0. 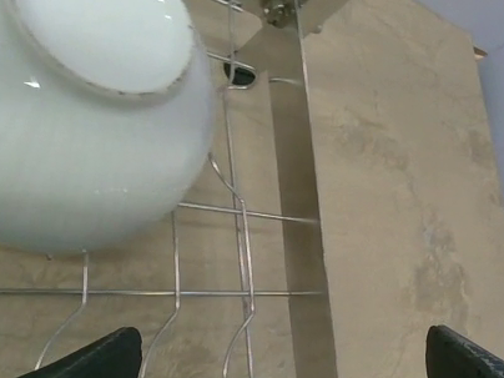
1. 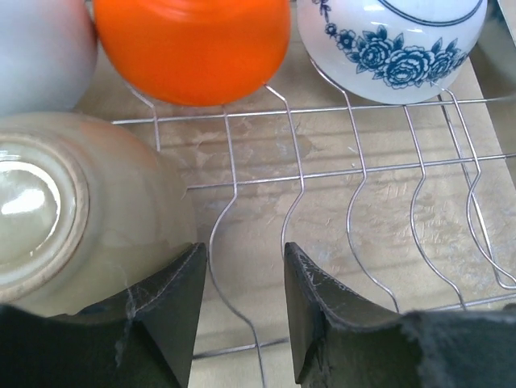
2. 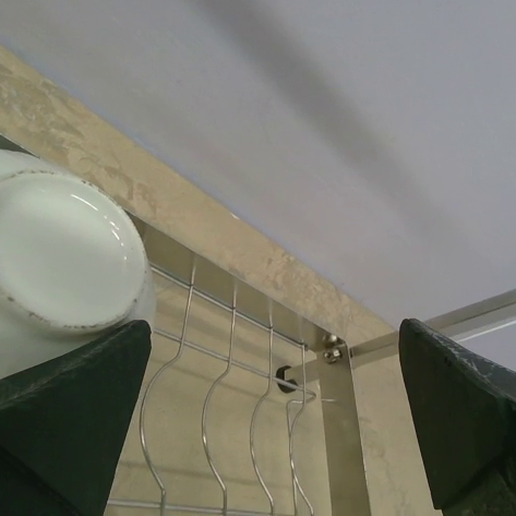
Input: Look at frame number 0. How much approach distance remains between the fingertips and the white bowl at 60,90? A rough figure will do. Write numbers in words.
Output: Four centimetres
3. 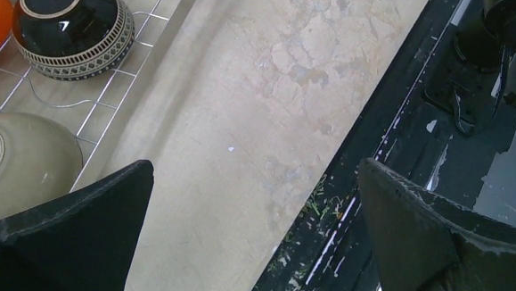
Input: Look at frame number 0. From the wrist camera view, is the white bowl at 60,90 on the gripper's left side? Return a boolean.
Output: True
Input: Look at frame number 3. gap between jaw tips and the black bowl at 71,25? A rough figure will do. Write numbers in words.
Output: Twenty-six centimetres
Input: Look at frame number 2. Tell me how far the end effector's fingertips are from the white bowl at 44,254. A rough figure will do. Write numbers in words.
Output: Seven centimetres
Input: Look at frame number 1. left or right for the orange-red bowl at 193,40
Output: Left
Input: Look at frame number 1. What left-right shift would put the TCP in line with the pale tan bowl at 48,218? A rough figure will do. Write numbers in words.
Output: Left six centimetres
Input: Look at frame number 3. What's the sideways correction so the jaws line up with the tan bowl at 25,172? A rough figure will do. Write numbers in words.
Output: Left eighteen centimetres
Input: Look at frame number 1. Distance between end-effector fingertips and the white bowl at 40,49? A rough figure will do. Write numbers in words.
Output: Thirteen centimetres
